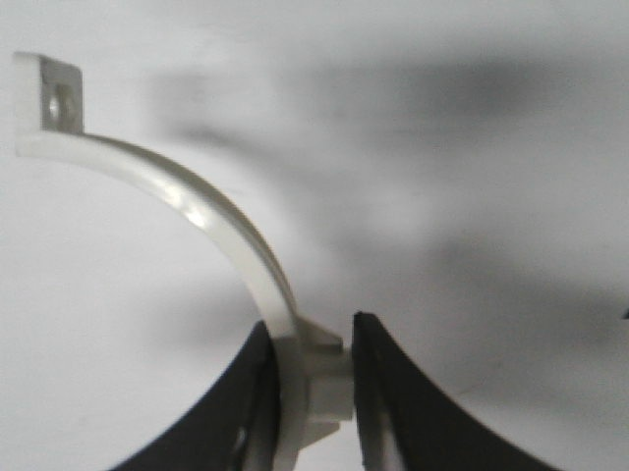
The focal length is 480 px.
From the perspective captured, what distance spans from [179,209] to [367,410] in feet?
0.178

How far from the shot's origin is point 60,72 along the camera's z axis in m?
0.109

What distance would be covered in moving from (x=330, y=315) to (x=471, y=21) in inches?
4.11

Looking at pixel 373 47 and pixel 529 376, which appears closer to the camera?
pixel 373 47

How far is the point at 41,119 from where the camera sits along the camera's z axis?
0.101m

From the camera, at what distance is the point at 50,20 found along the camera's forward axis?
15.0 centimetres

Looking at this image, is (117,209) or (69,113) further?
(117,209)

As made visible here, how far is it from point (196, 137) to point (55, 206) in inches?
2.07

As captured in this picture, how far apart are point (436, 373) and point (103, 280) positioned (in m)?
0.120

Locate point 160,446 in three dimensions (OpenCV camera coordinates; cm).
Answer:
(-2.1, 3.1, 6.7)

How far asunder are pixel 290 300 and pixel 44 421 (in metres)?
0.129

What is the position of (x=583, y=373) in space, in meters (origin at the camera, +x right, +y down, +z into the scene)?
(0.095, 0.052, 0.171)

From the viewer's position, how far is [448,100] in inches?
6.04

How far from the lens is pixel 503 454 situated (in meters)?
0.062

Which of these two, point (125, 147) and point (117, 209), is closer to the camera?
point (125, 147)

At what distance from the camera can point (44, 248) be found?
0.165 m

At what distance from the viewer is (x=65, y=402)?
0.576 feet

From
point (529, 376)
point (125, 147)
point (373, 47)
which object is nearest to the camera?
point (125, 147)

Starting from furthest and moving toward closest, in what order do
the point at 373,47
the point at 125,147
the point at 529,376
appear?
the point at 529,376 → the point at 373,47 → the point at 125,147

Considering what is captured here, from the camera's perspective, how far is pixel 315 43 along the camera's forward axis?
15.1 centimetres

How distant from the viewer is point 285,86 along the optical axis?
0.153 metres

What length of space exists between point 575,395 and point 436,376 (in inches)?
1.94

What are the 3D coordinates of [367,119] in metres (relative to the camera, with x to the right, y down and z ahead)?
(0.018, -0.034, 0.155)
